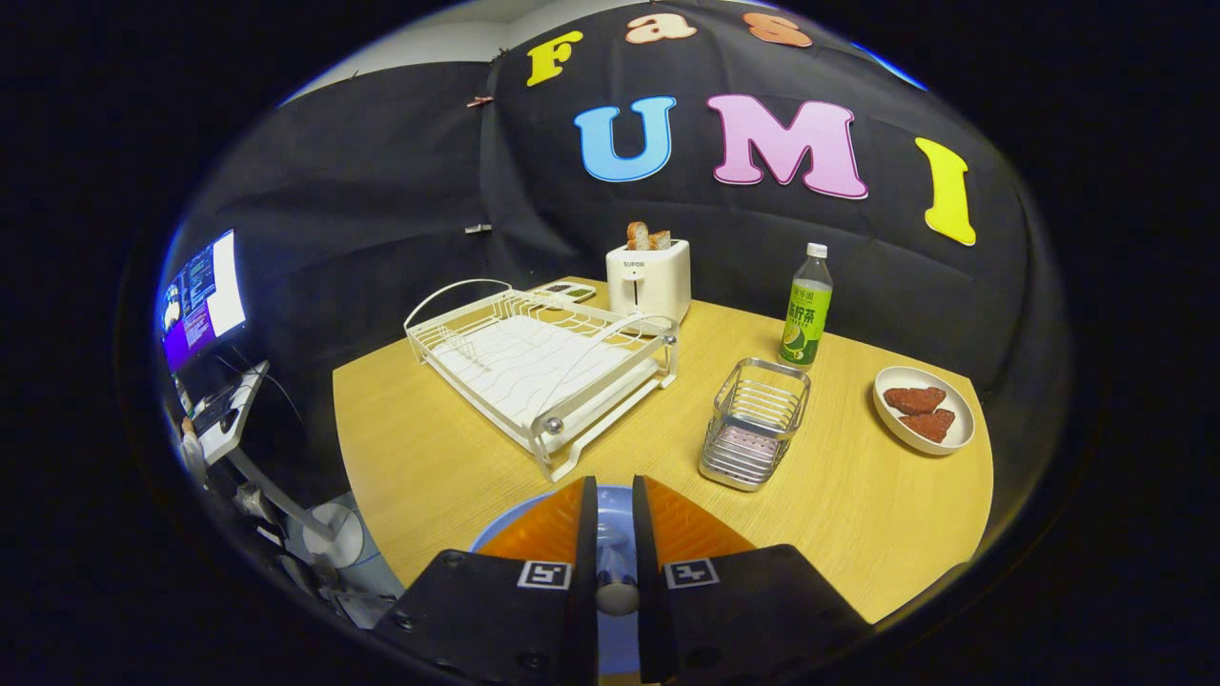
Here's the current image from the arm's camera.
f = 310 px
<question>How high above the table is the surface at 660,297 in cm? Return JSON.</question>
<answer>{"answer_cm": 9.0}</answer>
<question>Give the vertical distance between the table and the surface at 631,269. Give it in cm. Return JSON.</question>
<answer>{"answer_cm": 14.3}</answer>
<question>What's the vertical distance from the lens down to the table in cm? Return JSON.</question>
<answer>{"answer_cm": 26.3}</answer>
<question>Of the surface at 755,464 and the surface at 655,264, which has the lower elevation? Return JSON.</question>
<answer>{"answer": "surface at 755,464"}</answer>
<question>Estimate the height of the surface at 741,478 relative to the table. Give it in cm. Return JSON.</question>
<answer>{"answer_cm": 1.6}</answer>
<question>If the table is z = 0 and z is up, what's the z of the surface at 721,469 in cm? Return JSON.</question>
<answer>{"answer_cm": 1.9}</answer>
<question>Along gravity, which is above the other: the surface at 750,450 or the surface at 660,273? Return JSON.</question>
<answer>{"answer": "surface at 660,273"}</answer>
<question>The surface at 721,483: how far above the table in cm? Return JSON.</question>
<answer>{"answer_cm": 0.0}</answer>
